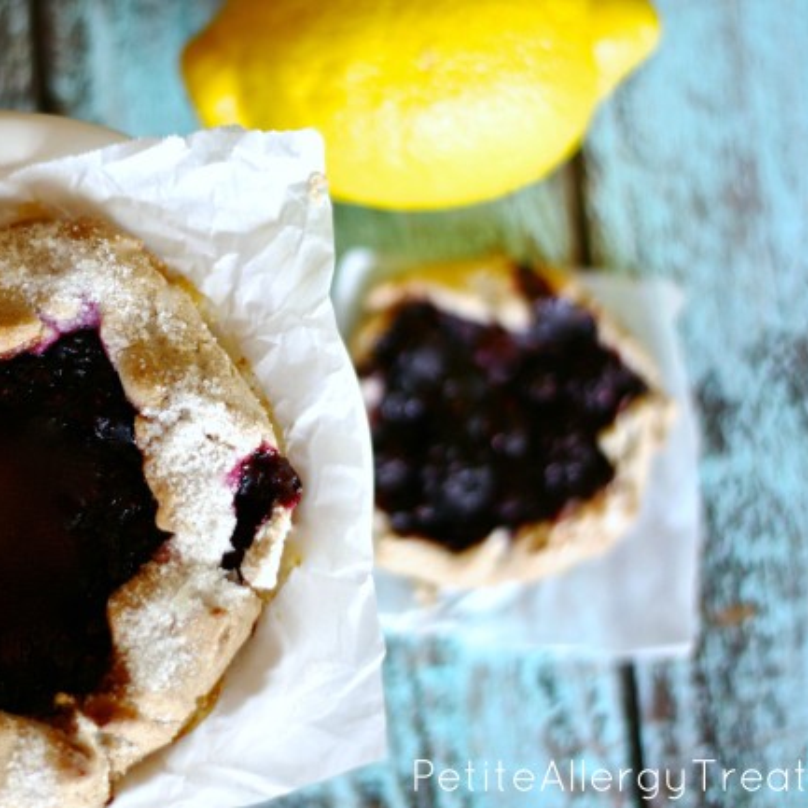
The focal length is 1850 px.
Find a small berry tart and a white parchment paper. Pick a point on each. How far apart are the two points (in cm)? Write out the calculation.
Small berry tart: at (502, 424), depth ≈ 54.7 cm
White parchment paper: at (614, 579), depth ≈ 56.7 cm
Offset in the image plane ≈ 6.1 cm
Depth offset = 56.7 − 54.7 = 2.0 cm
Straight-line distance = √(offset in the image plane² + depth offset²) = √(6.1² + 2.0²) = 6.4 cm
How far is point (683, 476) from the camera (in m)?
0.567
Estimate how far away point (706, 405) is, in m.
0.580
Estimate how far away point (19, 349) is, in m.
0.436
